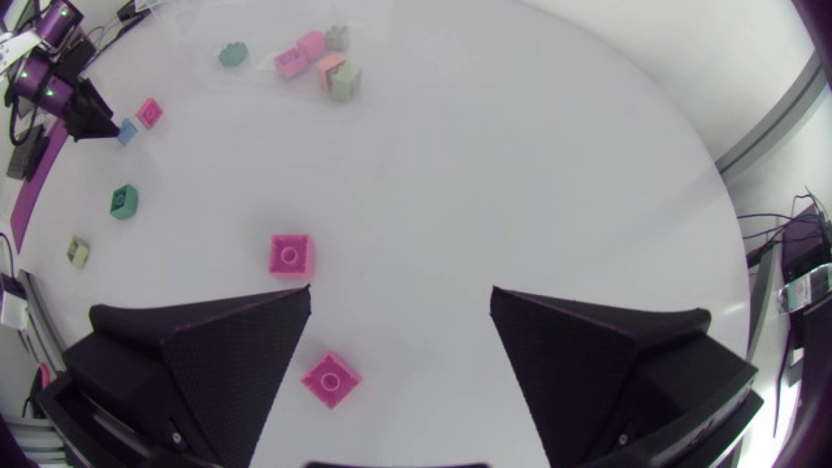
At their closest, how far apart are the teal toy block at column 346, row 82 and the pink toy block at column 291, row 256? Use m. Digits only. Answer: 0.162
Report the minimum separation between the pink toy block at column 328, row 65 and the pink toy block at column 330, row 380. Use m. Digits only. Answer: 0.260
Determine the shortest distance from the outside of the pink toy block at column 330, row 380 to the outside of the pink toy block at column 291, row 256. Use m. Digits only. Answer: 0.058
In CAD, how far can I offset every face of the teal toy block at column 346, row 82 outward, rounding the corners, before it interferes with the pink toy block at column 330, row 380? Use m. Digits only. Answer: 0.247
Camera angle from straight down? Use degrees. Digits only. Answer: 21
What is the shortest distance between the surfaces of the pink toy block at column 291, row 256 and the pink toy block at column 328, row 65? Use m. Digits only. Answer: 0.172
